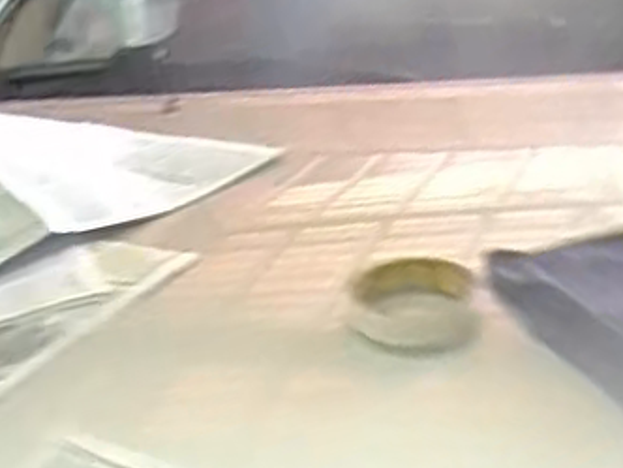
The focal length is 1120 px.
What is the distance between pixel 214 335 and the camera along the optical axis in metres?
1.29

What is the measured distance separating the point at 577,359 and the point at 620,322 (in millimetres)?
33

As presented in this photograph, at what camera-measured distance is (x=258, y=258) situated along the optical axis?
1.64 metres

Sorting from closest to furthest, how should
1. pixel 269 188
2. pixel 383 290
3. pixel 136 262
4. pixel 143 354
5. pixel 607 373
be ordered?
pixel 607 373 < pixel 383 290 < pixel 136 262 < pixel 143 354 < pixel 269 188

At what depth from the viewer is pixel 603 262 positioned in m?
0.76

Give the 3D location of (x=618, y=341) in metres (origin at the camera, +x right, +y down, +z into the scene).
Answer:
(0.178, 0.062, 0.666)

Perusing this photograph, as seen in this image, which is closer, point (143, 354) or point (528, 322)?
point (528, 322)

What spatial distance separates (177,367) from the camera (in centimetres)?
128.2

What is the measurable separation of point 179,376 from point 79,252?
18.30 inches

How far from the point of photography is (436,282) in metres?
0.73

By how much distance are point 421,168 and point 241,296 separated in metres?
0.33

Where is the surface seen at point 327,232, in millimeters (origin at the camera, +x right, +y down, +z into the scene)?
(23, -3, 1660)

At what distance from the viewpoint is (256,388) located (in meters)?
1.31

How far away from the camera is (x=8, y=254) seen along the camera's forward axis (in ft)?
2.73

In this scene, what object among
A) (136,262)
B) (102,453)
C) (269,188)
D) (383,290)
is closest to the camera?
(102,453)

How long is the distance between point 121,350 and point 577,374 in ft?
2.29

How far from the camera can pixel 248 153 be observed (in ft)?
3.36

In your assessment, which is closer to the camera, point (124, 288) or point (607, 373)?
point (607, 373)

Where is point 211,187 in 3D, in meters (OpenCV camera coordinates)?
(-0.088, -0.041, 0.974)

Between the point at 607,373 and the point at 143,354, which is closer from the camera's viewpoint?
the point at 607,373

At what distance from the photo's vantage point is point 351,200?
1.63 meters

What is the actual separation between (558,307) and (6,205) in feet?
1.39

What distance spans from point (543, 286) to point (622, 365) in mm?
83
